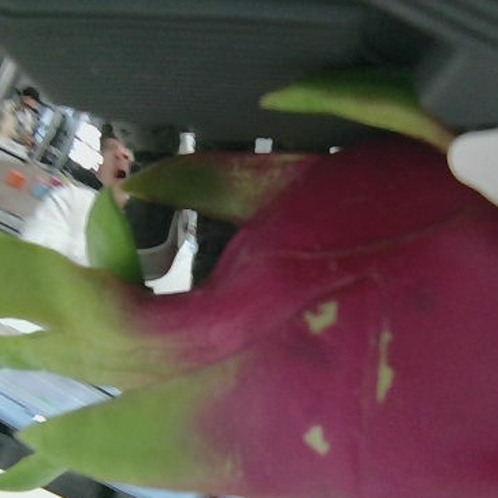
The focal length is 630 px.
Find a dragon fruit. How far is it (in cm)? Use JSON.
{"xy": [387, 367], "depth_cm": 9.2}
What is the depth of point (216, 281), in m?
0.108
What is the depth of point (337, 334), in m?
0.094
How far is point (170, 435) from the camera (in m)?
0.108
